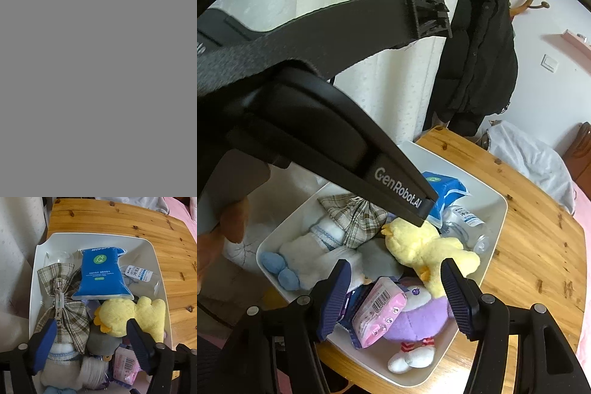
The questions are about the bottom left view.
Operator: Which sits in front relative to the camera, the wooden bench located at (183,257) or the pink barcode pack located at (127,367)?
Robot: pink barcode pack
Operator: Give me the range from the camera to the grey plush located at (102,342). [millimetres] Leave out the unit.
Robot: 185
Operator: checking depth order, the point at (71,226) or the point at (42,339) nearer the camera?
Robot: point at (42,339)
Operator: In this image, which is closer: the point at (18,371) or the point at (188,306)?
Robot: point at (18,371)
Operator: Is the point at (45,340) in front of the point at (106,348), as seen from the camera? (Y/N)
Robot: Y
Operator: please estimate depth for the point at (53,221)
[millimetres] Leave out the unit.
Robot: 306
